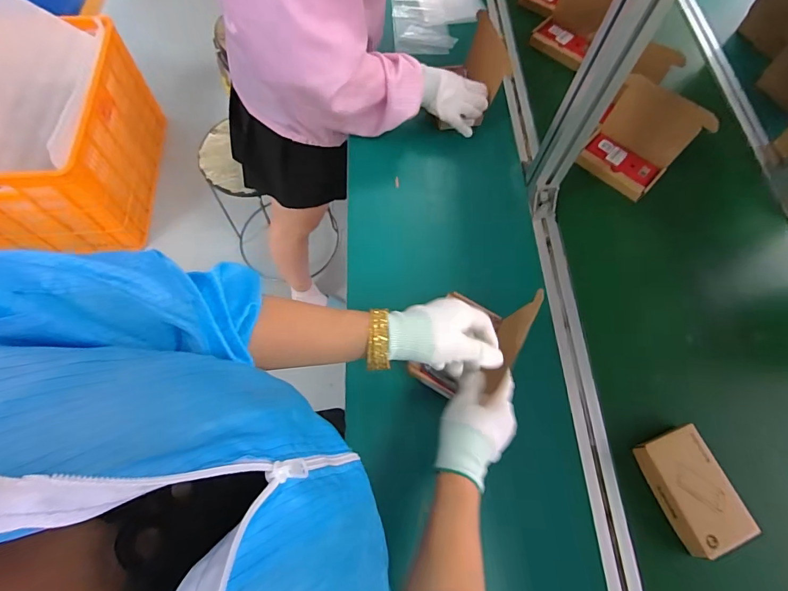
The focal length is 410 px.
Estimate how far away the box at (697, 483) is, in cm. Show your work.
Endpoints: (658, 436), (730, 551)
True span ≈ 16.9 cm
Span in pixels = sqrt((730 - 658)^2 + (551 - 436)^2) = 136 px
Distance = focal length * true span / span in pixels = 410 * 16.9 / 136 = 50.9 cm
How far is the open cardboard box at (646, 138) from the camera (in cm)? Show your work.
Endpoints: (680, 94), (619, 192)
True span ≈ 19.2 cm
Span in pixels = sqrt((680 - 619)^2 + (192 - 94)^2) = 115 px
Distance = focal length * true span / span in pixels = 410 * 19.2 / 115 = 68.5 cm
